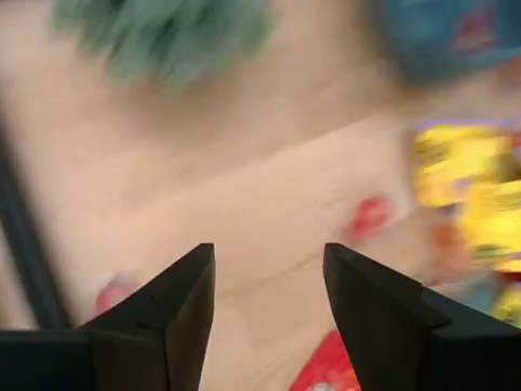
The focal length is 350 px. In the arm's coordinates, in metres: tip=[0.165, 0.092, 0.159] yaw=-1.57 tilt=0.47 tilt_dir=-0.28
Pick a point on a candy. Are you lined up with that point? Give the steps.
Candy: pixel (494, 206)
Spot straight below the gripper: (219, 244)
Gap right in the picture ≈ 0.230 m
Gap up in the picture ≈ 0.031 m
Picture right, in the arm's axes = (cos(yaw), sin(yaw)) = (cos(-1.57), sin(-1.57)) = (0.001, -1.000)
Picture up, in the arm's axes = (-sin(yaw), cos(yaw)) = (1.000, 0.001)
Move = gap right * picture right + gap up * picture up = 0.230 * (0.001, -1.000) + 0.031 * (1.000, 0.001) = (0.031, -0.230) m
Target = tip + move = (0.165, 0.092) + (0.031, -0.230) = (0.196, -0.138) m
Distance to move = sqrt(0.031^2 + (-0.230)^2) = 0.232 m
Lined up (within 0.02 m)? 0.232 >= 0.02, so no
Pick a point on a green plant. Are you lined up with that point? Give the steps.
Green plant: pixel (170, 39)
Spot straight below the gripper: (219, 244)
Gap right in the picture ≈ -0.039 m
Gap up in the picture ≈ 0.151 m
Picture right, in the arm's axes = (cos(yaw), sin(yaw)) = (cos(-1.57), sin(-1.57)) = (0.001, -1.000)
Picture up, in the arm's axes = (-sin(yaw), cos(yaw)) = (1.000, 0.001)
Move = gap right * picture right + gap up * picture up = -0.039 * (0.001, -1.000) + 0.151 * (1.000, 0.001) = (0.151, 0.039) m
Target = tip + move = (0.165, 0.092) + (0.151, 0.039) = (0.316, 0.131) m
Distance to move = sqrt(0.151^2 + 0.039^2) = 0.156 m
Lined up (within 0.02 m)? 0.156 >= 0.02, so no
